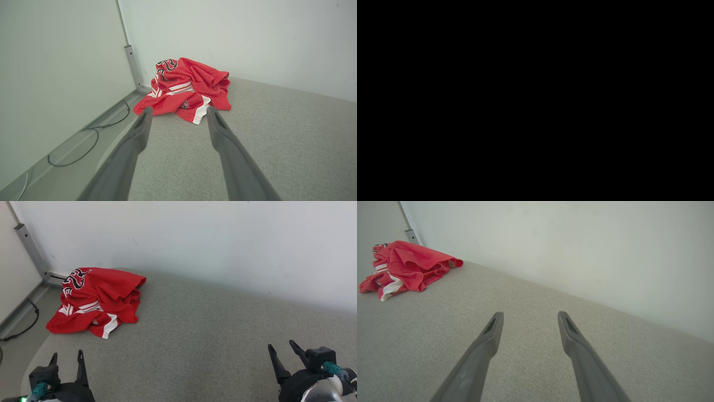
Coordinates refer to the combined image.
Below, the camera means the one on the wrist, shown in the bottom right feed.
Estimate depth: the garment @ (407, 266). around 345 mm
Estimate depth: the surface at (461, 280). around 395 mm
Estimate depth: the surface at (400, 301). around 320 mm
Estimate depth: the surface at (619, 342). around 264 mm
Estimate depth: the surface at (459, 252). around 713 mm
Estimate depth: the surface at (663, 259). around 352 mm
